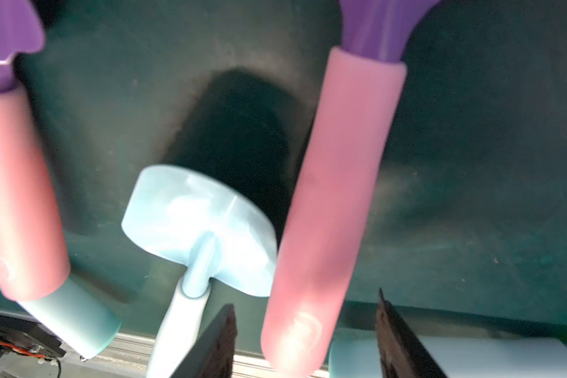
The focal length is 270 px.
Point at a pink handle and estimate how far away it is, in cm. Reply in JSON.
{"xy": [363, 84], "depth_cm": 5.8}
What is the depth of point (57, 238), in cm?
12.8
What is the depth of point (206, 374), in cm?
6.8
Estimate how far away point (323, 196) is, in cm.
7.0
